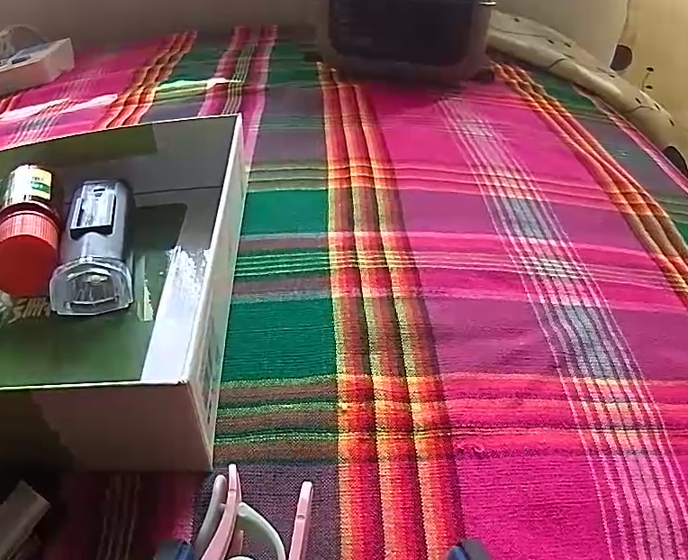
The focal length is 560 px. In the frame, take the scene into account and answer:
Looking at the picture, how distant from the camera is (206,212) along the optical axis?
0.222 meters

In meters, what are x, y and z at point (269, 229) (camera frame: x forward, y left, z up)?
(0.217, 0.029, 0.020)

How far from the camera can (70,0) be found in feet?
1.650

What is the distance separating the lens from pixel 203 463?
0.418 feet

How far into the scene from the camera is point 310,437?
14.0cm

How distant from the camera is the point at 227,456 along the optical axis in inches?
5.29

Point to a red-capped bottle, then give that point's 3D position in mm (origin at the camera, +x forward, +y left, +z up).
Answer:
(24, 228), at (168, 108, 23)

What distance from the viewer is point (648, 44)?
0.462 metres

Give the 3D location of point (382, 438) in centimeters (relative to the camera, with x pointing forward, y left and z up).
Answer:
(14.1, -1.0, -4.1)

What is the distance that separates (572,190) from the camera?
259mm

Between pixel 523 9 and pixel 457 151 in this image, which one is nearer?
pixel 457 151

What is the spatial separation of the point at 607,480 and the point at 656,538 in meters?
0.022

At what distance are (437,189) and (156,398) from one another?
0.171m

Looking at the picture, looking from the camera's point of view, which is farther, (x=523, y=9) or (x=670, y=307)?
(x=523, y=9)

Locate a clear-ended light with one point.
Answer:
(94, 251)

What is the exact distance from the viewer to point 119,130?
0.711 feet

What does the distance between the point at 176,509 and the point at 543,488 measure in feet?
0.308

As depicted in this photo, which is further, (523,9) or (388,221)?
(523,9)

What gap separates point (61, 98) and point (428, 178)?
0.293 meters
